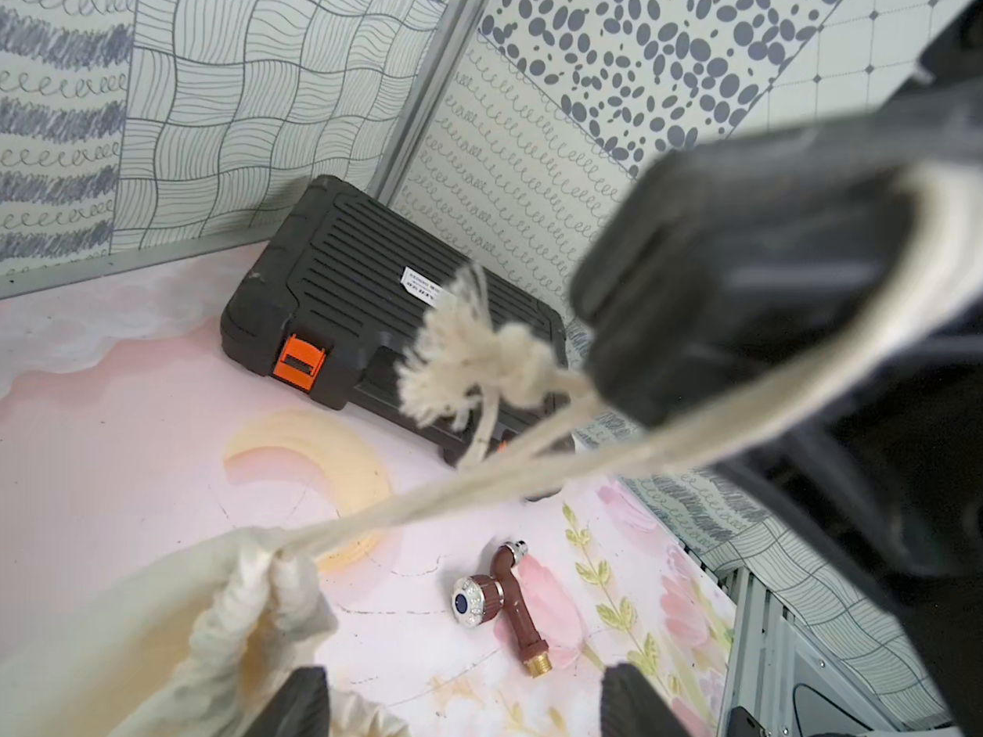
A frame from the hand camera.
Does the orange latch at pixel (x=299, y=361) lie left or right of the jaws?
left
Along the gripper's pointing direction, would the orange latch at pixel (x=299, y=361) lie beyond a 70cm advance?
No.
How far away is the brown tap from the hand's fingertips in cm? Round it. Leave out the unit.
37
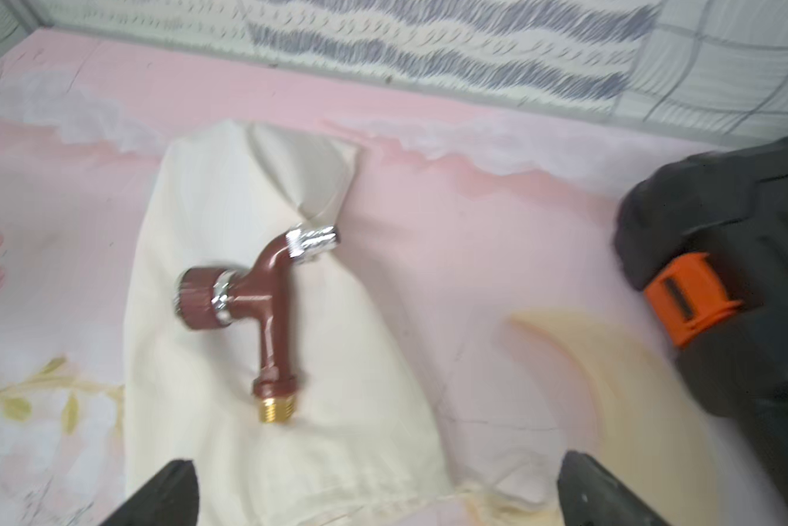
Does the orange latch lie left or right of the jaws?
right
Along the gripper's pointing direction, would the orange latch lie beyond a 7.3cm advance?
Yes.
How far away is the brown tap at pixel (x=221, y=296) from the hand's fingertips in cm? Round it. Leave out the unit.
18
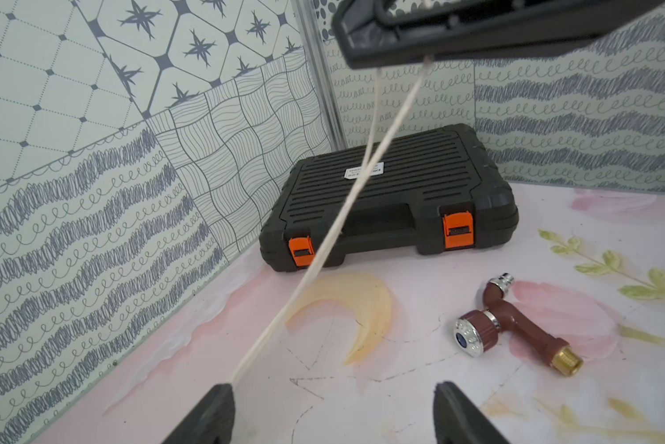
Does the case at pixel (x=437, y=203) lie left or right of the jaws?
right
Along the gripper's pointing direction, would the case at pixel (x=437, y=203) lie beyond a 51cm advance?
No.
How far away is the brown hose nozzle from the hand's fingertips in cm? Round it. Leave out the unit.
25
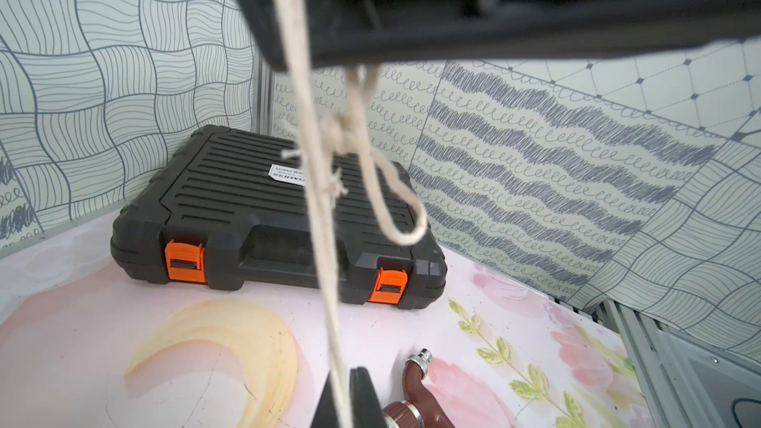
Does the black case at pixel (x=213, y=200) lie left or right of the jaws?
left
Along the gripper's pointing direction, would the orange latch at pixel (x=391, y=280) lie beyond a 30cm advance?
No.
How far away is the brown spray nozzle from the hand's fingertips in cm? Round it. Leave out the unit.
20
